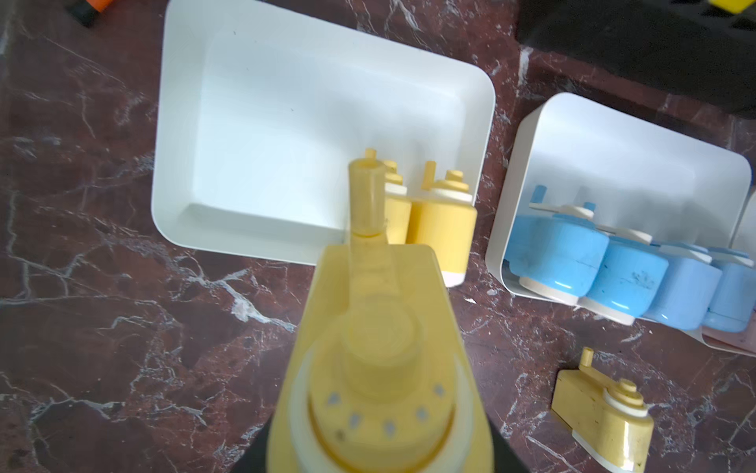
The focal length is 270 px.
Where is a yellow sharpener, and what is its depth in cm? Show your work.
Position in the image: (599, 406)
Edge pixels: (579, 443), (636, 386)
Apparent size = √((636 − 579)² + (443 − 386)²) = 81 px
Real size ≈ 8.7 cm
Distance from the camera = focal length × real size / apparent size = 270 × 8.7 / 81 = 29.0 cm
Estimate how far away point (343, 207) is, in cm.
27.1
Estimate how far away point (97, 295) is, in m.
0.25
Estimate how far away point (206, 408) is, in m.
0.28
